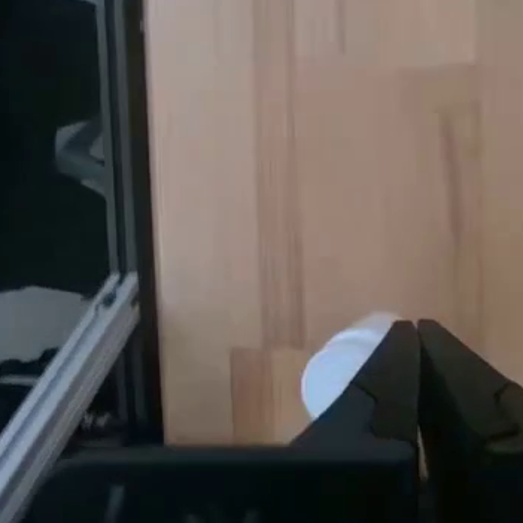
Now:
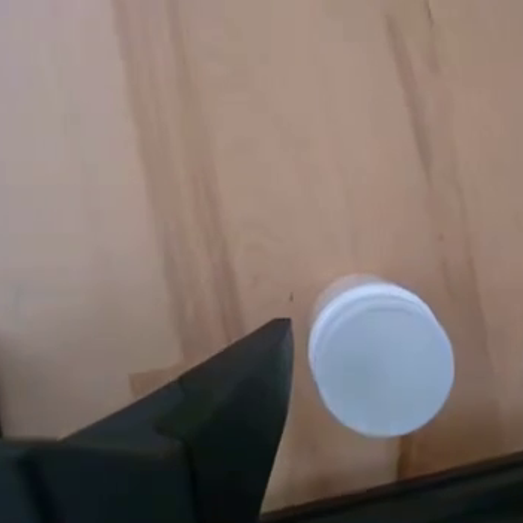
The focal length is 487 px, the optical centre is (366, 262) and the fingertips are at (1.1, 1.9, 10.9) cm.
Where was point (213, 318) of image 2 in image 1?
[285, 322]
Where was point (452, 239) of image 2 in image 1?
[467, 295]
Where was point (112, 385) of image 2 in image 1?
[220, 352]
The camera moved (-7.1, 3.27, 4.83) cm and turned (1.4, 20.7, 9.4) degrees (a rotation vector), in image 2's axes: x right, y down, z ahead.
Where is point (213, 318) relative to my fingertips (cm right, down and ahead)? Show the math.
Same point in image 1: (285, 322)
Lens distortion: small
Without the rotation = (285, 322) rotated by (-1.4, -20.7, -9.4) degrees = (98, 373)
Parallax in x = 98 - 213 = -115 px
Pixels from centre = 98 - 366 = -268 px
Depth = (focal length * move right - pixels from centre * move ahead) / parallax = (487 * (-7.1) - (-268) * 4.83) / (-115) = (-3457.7 - (-1294.44)) / (-115) = -2163.26 / (-115) = 18.8 cm
Right of the camera = (x - centre x) * depth / focal length = (213 - 366) * 18.8 / 487 = -5.9 cm
Down from the camera = (y - centre y) * depth / focal length = (318 - 262) * 18.8 / 487 = 2.2 cm
From the fingertips = (right, down, depth) - fingertips = (-5.9, 2.2, 18.8) - (1.1, 1.9, 10.9) = (-7.0, 0.3, 7.9) cm
Between the fingers? no
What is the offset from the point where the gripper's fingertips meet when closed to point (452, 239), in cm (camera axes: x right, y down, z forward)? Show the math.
Same point in image 1: (467, 295)
Lens distortion: small
Without the rotation = (467, 295) rotated by (-1.4, -20.7, -9.4) degrees = (295, 304)
Parallax in x = 295 - 452 = -157 px
Pixels from centre = 295 - 366 = -71 px
Depth = (focal length * move right - pixels from centre * move ahead) / parallax = (487 * (-7.1) - (-71) * 4.83) / (-157) = (-3457.7 - (-342.93)) / (-157) = -3114.77 / (-157) = 19.8 cm
Right of the camera = (x - centre x) * depth / focal length = (452 - 366) * 19.8 / 487 = 3.5 cm
Down from the camera = (y - centre y) * depth / focal length = (239 - 262) * 19.8 / 487 = -0.9 cm
From the fingertips = (right, down, depth) - fingertips = (3.5, -0.9, 19.8) - (1.1, 1.9, 10.9) = (2.4, -2.8, 8.9) cm
Between the fingers? no
